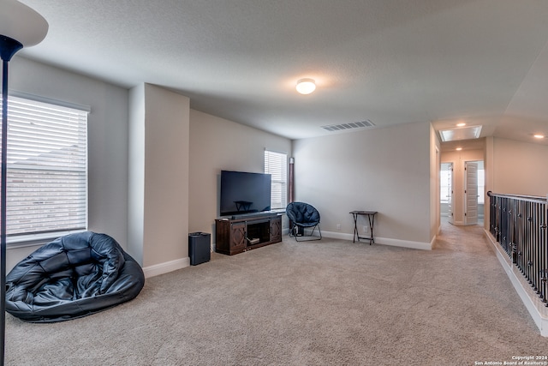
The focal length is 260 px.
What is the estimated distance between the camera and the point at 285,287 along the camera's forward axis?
9.68ft

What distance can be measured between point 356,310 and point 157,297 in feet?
6.55

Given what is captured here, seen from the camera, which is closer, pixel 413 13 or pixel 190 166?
pixel 413 13

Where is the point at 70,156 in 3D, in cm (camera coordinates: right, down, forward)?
(-237, -31, 302)

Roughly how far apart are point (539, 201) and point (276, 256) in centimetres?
326

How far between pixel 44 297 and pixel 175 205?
165 centimetres

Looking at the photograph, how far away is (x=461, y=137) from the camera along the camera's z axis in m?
6.39

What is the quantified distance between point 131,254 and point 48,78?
225cm

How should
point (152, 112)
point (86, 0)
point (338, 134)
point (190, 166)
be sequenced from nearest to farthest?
1. point (86, 0)
2. point (152, 112)
3. point (190, 166)
4. point (338, 134)

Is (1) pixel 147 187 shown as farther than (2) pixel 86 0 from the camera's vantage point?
Yes

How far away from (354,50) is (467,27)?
88 centimetres

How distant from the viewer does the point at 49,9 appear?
6.33ft

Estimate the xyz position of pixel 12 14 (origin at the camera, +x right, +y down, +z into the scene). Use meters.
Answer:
(-1.13, -0.73, 1.12)

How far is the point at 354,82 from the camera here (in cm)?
321

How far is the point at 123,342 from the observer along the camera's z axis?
191cm

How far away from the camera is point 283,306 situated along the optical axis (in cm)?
248

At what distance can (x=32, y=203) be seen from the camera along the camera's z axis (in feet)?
9.02

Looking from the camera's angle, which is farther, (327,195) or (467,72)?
(327,195)

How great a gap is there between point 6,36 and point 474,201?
1049 centimetres

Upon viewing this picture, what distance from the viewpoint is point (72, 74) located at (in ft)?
9.96

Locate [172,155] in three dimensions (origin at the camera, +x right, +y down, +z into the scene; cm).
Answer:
(-142, -38, 362)

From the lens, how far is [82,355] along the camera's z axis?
1762mm

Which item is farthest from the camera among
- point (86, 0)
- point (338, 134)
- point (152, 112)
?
point (338, 134)
